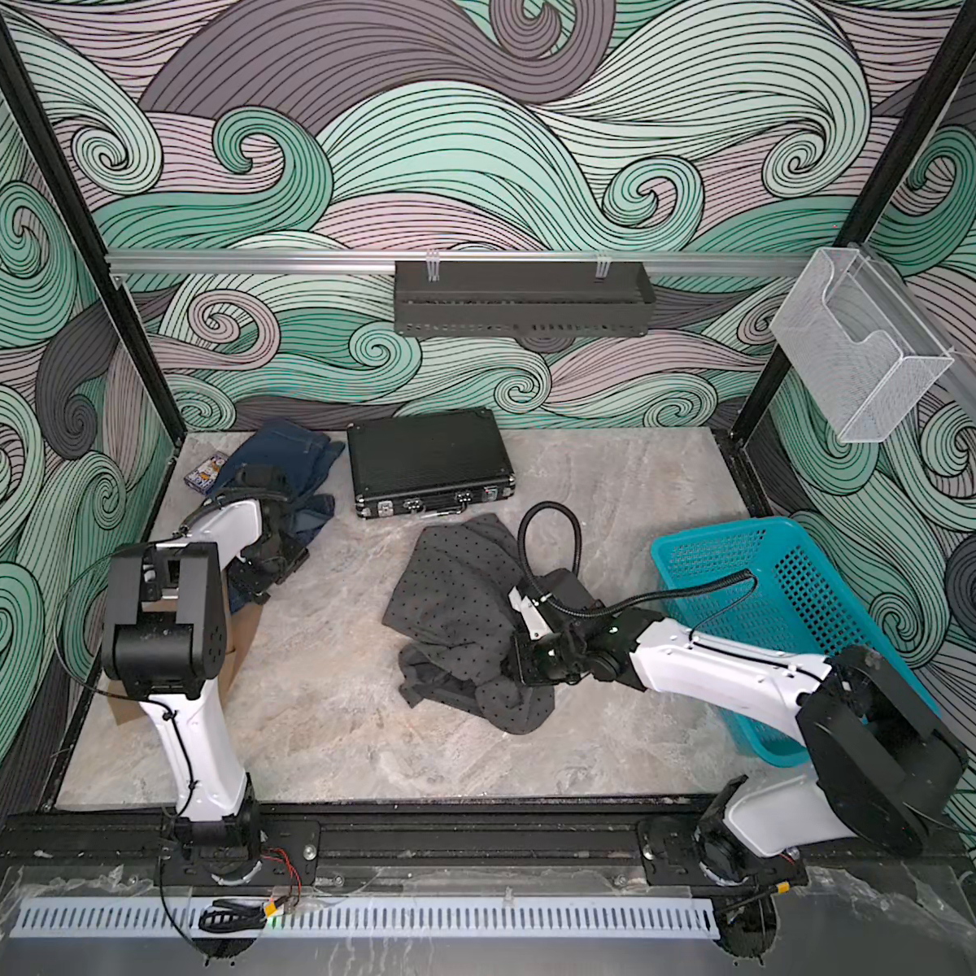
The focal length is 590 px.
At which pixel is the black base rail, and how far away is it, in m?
(924, 846), 0.421 m
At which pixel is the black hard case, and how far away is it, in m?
(425, 460), 1.129 m
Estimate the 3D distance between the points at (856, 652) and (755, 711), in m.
0.10
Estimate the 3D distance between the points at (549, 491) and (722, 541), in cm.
31.6
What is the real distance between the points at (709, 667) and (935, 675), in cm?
51.5
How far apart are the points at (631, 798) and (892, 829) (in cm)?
43.1
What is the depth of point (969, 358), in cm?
74.4
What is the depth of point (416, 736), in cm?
84.8
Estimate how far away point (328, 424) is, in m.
1.25
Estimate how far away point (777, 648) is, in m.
0.53
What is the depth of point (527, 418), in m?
1.25
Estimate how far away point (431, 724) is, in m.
0.86
